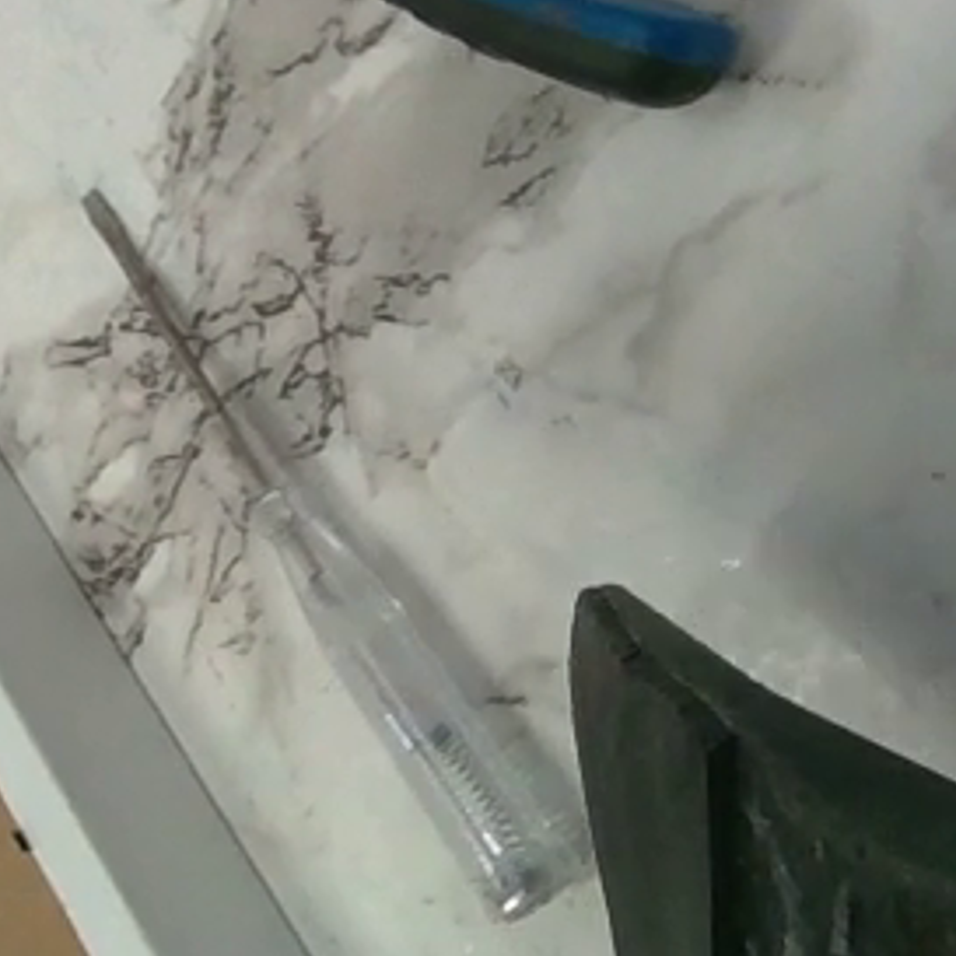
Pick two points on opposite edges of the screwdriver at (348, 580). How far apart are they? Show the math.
Physical span ~ 13.3 cm
Edges: (92, 197), (555, 890)
Span in pixels = sqrt((555 - 92)**2 + (890 - 197)**2) = 833 px
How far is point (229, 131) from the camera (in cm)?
20.9
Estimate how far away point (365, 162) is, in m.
0.189
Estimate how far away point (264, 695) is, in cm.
22.4
